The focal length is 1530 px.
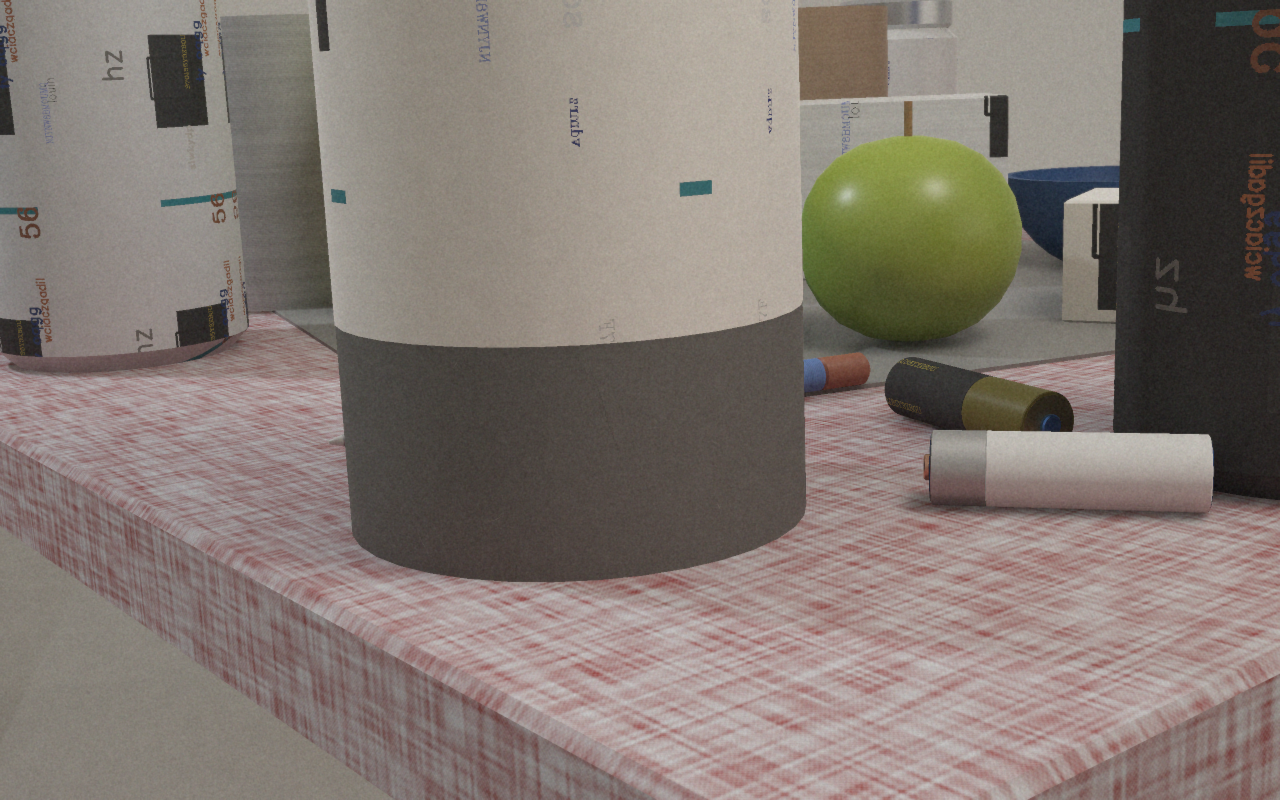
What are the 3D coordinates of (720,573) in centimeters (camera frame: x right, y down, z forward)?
(1.4, 2.9, 25.7)

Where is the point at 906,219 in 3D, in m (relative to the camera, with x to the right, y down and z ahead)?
(0.074, -0.050, 0.423)

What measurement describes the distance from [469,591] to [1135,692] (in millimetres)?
107

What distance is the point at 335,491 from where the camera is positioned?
0.319 meters

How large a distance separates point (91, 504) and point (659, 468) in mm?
149

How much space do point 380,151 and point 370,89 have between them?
0.010m

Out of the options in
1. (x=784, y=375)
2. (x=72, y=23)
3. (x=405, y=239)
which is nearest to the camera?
(x=405, y=239)

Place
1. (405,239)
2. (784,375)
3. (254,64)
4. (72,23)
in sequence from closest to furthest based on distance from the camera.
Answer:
1. (405,239)
2. (784,375)
3. (72,23)
4. (254,64)

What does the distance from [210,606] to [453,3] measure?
124mm

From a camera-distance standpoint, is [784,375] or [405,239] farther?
[784,375]

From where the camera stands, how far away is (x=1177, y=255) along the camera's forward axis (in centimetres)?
28.5

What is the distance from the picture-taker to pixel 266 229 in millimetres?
566

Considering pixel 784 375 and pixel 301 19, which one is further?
pixel 301 19

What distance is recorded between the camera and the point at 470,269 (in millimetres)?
247

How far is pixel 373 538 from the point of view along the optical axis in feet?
0.898

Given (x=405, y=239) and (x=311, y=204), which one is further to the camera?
(x=311, y=204)

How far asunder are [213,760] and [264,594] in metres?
1.820

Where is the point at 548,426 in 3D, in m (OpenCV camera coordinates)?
(-0.015, 0.004, 0.250)

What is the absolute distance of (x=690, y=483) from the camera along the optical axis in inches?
10.16

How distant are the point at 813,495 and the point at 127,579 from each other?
0.147 meters

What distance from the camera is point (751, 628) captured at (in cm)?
23.1

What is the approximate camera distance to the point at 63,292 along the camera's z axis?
17.98 inches

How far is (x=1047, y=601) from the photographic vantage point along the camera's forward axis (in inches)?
9.36
